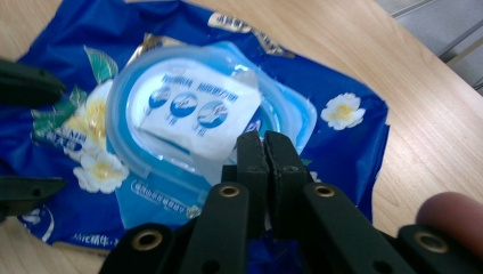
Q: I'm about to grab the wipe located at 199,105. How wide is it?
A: 0.062 meters
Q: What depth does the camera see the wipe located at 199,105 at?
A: 0.127 meters
